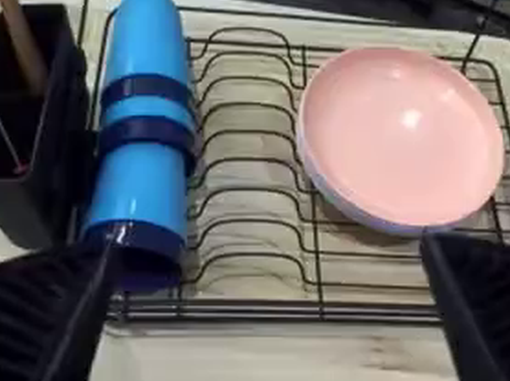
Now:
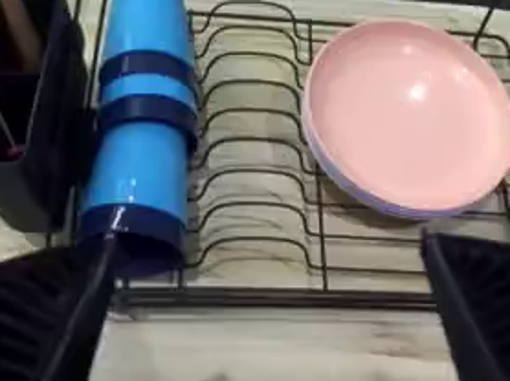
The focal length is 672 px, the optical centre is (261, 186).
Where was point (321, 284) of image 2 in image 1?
[317, 299]
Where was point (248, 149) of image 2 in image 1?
[245, 168]
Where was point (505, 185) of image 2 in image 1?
[494, 203]
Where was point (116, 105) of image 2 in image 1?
[117, 126]
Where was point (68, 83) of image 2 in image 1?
[72, 105]
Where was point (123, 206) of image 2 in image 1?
[124, 222]
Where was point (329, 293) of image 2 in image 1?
[325, 306]
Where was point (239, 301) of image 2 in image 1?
[237, 316]
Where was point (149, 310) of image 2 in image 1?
[148, 325]
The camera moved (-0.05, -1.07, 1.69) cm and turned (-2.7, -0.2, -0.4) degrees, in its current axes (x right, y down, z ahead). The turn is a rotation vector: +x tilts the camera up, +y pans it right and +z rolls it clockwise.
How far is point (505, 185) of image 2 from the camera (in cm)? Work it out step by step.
Match in image 1: (494, 203)
Lens distortion: small
Corrected for the turn = (494, 203) rotated by (2.7, 0.2, 0.4) degrees = (497, 173)
Parallax in y = 173 - 185 = -12 px
Pixels from centre = 173 - 186 = -13 px
Depth = (focal length · move down - pixels from centre · move ahead) / parallax = (672 · (-1.07) - (-13) · 1.69) / (-12) = (-719.04 - (-21.97)) / (-12) = -697.07 / (-12) = 58.1 cm
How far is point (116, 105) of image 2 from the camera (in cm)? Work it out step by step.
Match in image 1: (117, 126)
Lens distortion: small
Corrected for the turn = (117, 126) rotated by (2.7, 0.2, 0.4) degrees = (119, 93)
Parallax in y = 93 - 105 = -12 px
Pixels from centre = 93 - 186 = -93 px
Depth = (focal length · move down - pixels from centre · move ahead) / parallax = (672 · (-1.07) - (-93) · 1.69) / (-12) = (-719.04 - (-157.17)) / (-12) = -561.87 / (-12) = 46.8 cm
